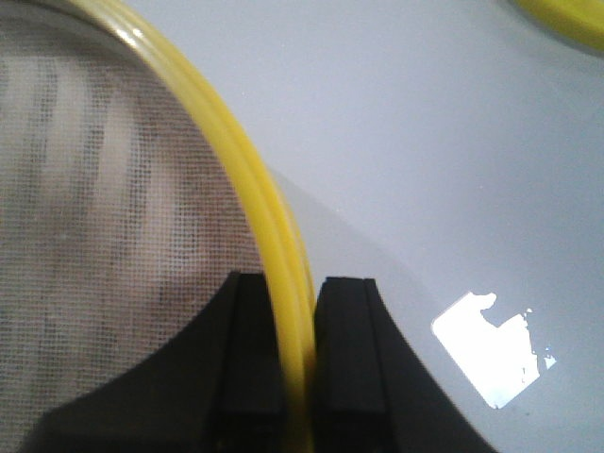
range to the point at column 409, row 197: 10 inches
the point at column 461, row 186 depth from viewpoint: 10 inches
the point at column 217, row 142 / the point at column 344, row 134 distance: 6 inches
